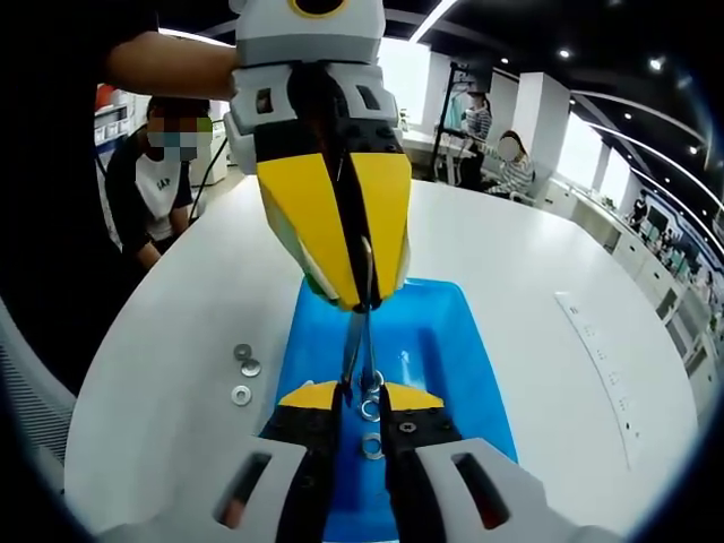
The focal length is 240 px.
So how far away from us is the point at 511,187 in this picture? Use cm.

169.9 cm

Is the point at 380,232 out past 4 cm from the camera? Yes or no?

yes

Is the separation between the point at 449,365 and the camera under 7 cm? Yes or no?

no

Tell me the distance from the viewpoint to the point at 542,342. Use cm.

20.7 cm

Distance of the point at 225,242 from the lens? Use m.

0.287 m

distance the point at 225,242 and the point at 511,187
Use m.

2.178 m

